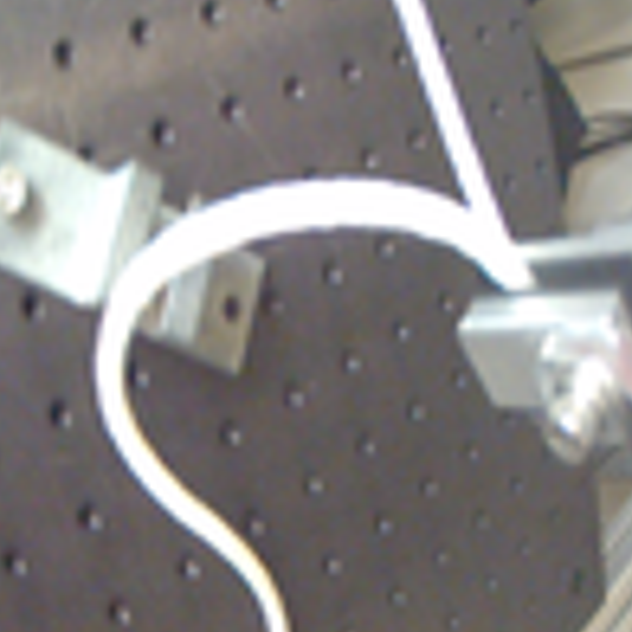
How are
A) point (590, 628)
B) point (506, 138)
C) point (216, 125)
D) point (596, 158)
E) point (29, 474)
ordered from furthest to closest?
point (596, 158) > point (590, 628) > point (506, 138) > point (216, 125) > point (29, 474)

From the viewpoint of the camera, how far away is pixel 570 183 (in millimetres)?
1006

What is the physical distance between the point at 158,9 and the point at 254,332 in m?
0.082

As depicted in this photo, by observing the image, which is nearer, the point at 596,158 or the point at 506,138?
the point at 506,138

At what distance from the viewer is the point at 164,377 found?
200 mm

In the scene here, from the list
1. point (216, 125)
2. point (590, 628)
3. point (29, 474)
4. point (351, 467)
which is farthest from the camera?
point (590, 628)

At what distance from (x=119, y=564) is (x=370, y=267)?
0.115 metres

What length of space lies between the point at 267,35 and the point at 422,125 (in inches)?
2.75

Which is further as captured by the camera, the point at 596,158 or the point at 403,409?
the point at 596,158

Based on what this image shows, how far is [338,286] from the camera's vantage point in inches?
9.21

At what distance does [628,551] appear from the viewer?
0.381m

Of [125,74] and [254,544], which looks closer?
[125,74]

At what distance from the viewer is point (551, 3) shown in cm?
102.7

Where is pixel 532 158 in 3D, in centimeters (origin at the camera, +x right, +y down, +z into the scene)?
(9.7, -5.4, 29.1)

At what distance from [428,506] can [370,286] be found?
7.0 centimetres

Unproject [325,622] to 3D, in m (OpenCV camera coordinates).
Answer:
(0.003, 0.082, 0.233)

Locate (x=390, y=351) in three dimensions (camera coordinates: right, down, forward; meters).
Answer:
(0.027, 0.010, 0.247)

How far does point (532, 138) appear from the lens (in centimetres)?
29.1

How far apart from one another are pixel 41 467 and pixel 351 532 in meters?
0.111

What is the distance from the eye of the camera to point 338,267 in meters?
0.234

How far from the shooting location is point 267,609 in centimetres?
21.1

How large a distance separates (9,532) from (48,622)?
0.024m

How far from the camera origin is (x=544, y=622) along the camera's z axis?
0.989 feet
